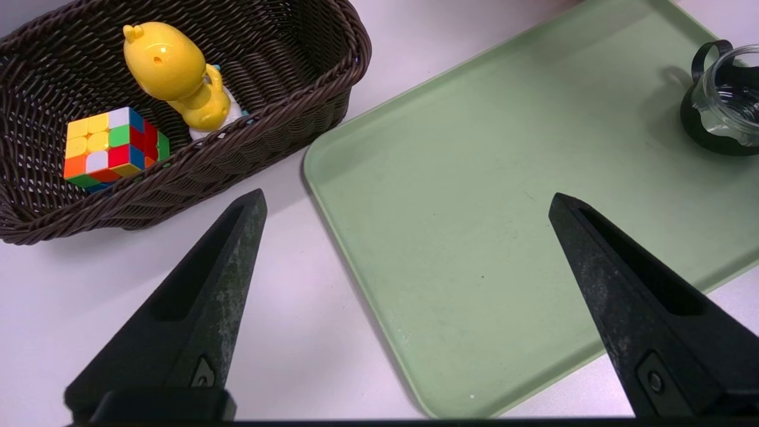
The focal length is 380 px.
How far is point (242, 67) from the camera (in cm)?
40.1
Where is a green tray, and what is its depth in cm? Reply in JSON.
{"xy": [547, 119], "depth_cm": 34.5}
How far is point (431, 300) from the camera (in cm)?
30.2
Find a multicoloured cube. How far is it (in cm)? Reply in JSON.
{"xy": [117, 144], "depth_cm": 30.6}
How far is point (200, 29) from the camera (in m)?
0.367
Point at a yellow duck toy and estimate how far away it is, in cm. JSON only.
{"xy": [172, 73], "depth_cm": 27.1}
